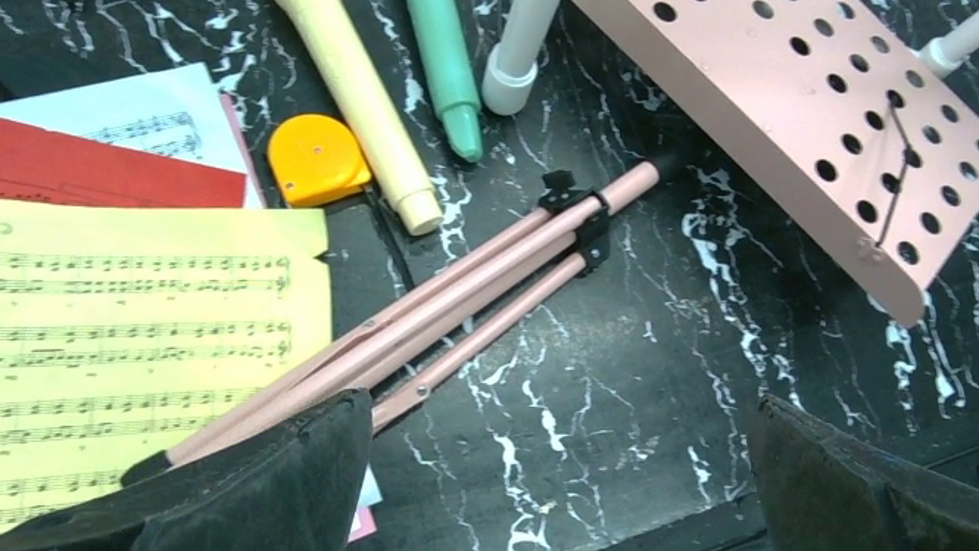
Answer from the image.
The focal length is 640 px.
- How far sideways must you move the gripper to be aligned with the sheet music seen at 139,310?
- Left by 9.9 inches
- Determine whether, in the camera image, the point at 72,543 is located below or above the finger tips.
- Below
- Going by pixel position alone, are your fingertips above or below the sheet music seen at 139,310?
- Below
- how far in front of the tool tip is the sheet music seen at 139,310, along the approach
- 6.5 inches
